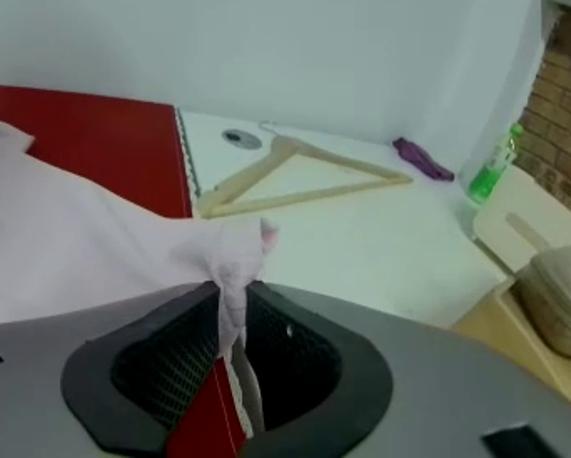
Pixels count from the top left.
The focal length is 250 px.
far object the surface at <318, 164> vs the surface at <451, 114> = The surface at <451, 114>.
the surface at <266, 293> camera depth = 0.106 metres.
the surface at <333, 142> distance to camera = 0.507 metres.
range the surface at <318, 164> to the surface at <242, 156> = 0.126 metres.
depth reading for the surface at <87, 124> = 0.242 metres.
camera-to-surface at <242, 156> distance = 0.328 metres.
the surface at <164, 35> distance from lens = 0.300 metres.
